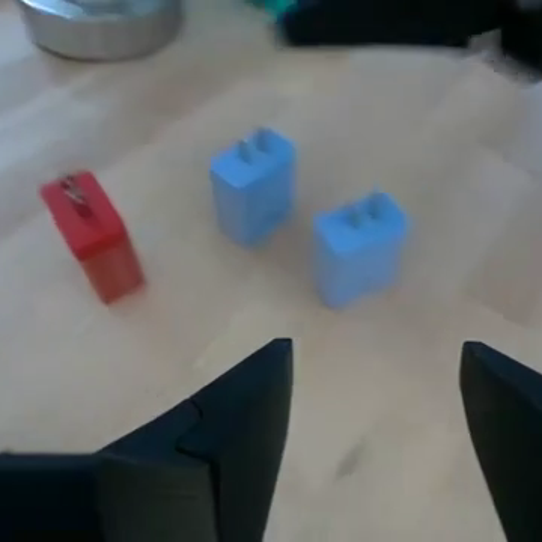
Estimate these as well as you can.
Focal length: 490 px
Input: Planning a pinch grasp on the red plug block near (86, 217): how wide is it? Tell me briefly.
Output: I'd say 3 centimetres.
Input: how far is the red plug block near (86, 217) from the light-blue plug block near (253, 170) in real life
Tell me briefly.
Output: About 9 centimetres, straight-line.
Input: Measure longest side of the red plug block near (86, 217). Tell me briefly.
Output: Roughly 7 centimetres.
